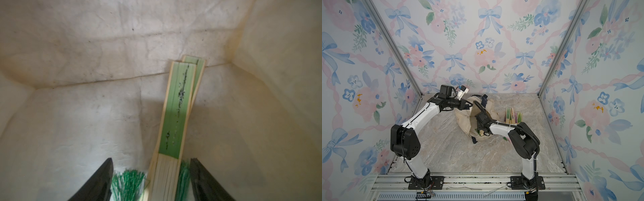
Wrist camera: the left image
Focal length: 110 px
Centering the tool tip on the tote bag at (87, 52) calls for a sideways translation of three inches to the left.
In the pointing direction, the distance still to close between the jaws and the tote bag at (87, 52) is three inches.
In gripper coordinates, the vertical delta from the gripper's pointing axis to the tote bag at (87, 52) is three inches up.
